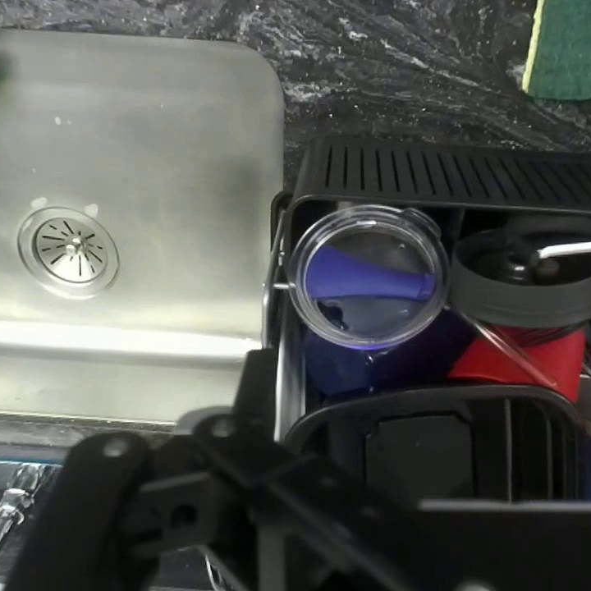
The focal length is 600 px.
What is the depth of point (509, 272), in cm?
29.1
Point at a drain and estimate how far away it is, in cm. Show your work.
Pixel: (66, 249)
Endpoints: (31, 215), (103, 287)
Size in the image = sqrt((103 - 31)^2 + (287 - 215)^2) = 102 px
Actual size: about 11.2 cm
Distance = focal length * actual size / size in the image = 600 * 11.2 / 102 = 65.9 cm
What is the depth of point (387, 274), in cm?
33.3
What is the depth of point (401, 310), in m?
0.328
